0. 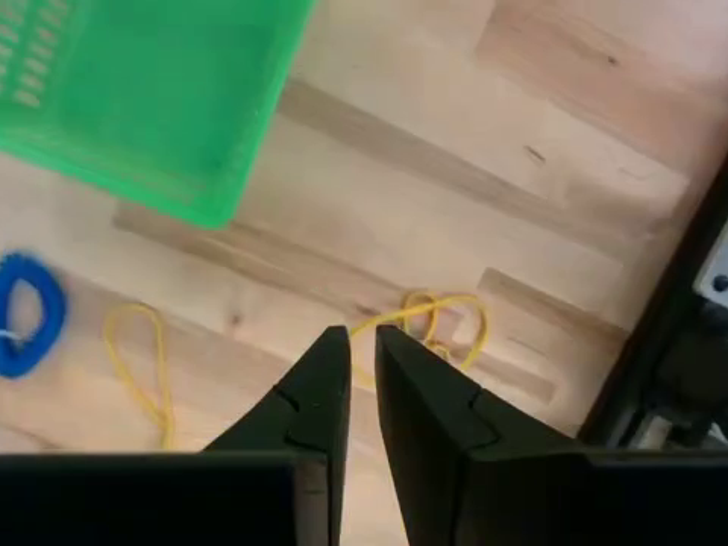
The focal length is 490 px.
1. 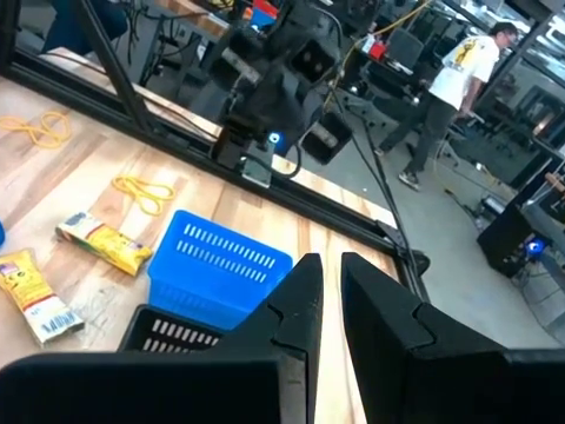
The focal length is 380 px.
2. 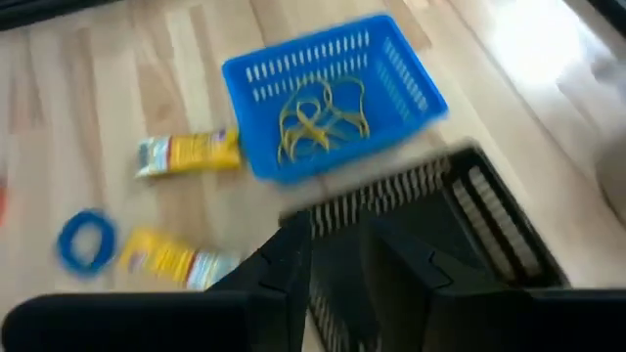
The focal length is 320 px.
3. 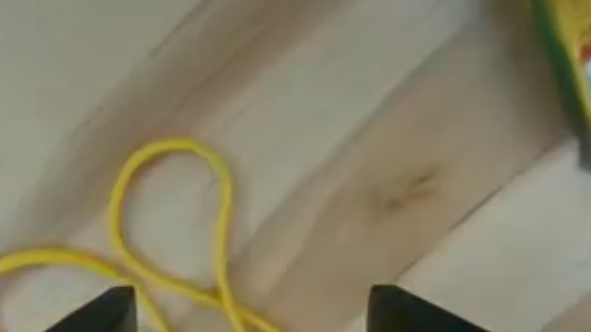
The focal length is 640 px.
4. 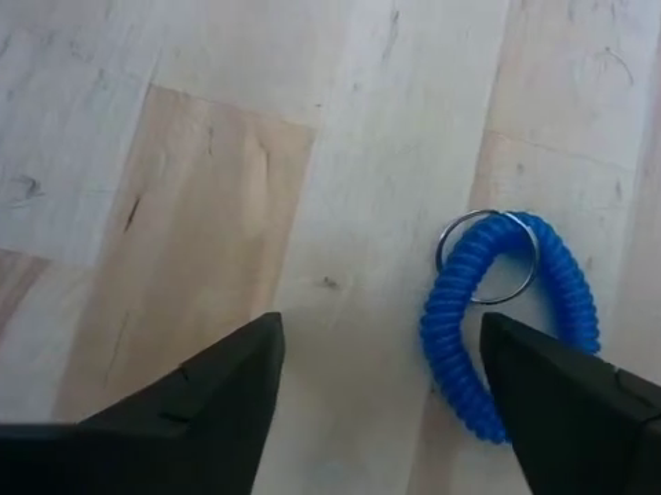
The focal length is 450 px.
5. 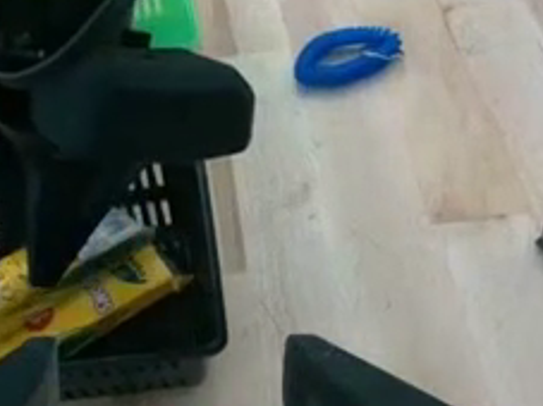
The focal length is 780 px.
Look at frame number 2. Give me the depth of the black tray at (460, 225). 25.7cm
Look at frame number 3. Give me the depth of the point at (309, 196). 15.3cm
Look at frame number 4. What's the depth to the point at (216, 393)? 6.6cm
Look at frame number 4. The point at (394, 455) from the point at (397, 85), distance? 9.6cm
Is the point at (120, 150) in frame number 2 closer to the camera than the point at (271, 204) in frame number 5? yes
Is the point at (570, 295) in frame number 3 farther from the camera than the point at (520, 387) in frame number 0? no
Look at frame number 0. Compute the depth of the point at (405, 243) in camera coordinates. 25.7cm
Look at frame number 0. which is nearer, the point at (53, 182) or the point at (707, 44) the point at (53, 182)
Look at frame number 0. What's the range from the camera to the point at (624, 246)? 27.9cm
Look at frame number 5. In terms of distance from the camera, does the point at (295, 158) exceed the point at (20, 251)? yes
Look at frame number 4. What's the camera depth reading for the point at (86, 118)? 11.0cm
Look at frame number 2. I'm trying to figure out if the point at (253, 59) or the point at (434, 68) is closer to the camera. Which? the point at (253, 59)
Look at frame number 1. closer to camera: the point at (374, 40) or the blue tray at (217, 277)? the blue tray at (217, 277)
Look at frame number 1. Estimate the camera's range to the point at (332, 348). 47.9cm
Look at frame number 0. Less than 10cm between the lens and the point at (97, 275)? no
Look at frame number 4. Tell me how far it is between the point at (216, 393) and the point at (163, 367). 4.8cm
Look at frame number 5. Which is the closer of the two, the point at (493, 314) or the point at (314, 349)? the point at (314, 349)
